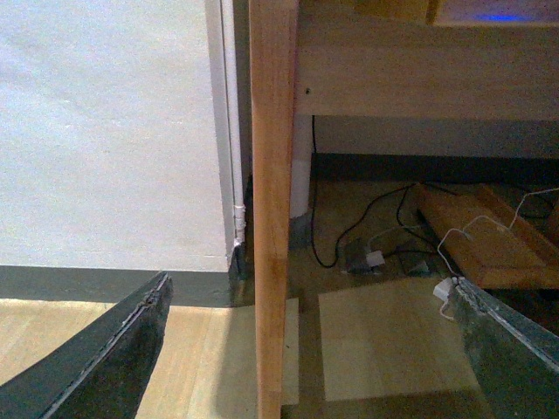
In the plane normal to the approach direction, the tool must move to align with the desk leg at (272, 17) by 0.013 m to the left and 0.068 m up.
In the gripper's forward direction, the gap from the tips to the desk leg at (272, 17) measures 0.223 m.
